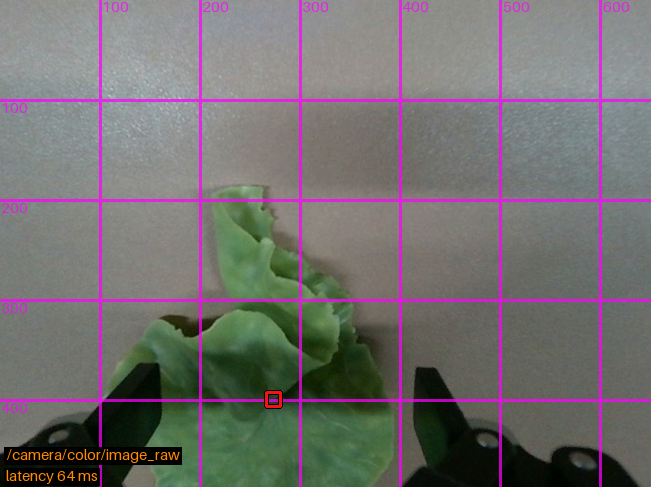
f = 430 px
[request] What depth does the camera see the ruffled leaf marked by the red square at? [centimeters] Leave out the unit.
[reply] 16
